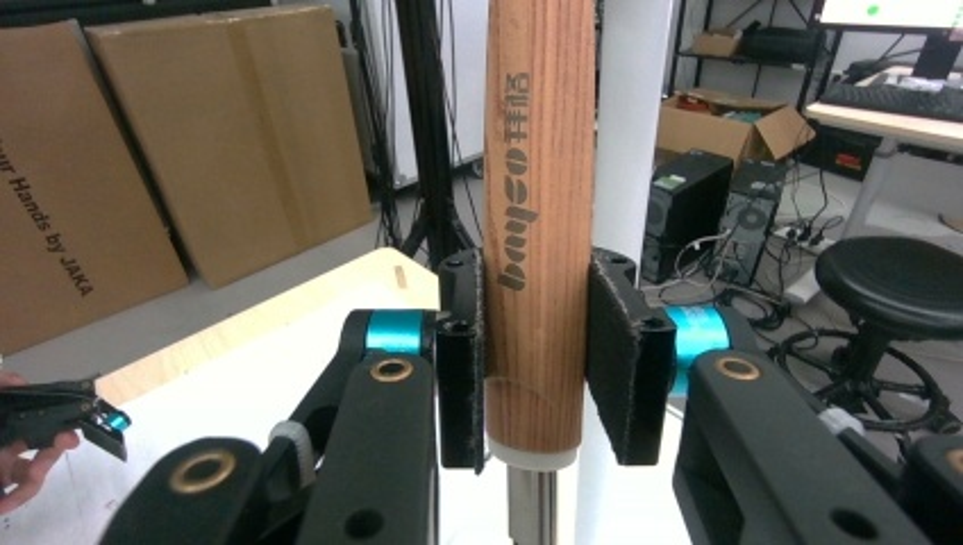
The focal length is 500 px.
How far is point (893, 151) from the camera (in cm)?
139.2
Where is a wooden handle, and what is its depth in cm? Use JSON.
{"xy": [539, 116], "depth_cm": 9.0}
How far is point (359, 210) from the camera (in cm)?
219.6
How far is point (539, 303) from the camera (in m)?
0.095
